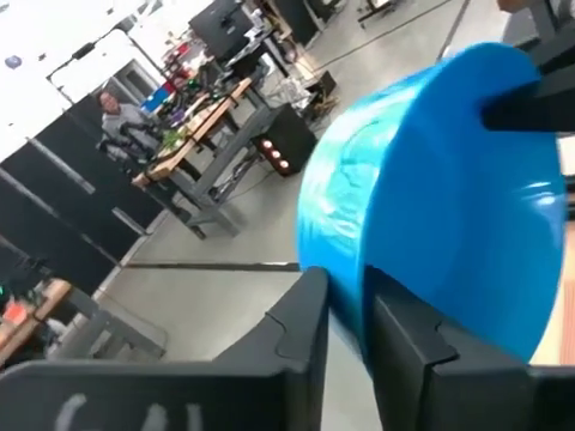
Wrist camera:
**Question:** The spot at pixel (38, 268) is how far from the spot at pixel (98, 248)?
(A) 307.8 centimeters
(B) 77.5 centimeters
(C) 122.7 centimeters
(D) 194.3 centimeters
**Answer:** (C)

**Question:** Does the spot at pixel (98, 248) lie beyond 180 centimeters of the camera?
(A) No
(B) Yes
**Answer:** (B)

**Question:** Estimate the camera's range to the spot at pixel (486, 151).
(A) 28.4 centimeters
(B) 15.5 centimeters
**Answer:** (B)

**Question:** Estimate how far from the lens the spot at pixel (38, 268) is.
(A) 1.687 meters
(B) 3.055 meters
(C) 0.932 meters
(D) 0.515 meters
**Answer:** (B)

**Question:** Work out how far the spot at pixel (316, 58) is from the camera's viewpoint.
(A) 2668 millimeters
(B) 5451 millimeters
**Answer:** (B)

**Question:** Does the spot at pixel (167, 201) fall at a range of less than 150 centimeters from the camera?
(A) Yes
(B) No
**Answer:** (B)

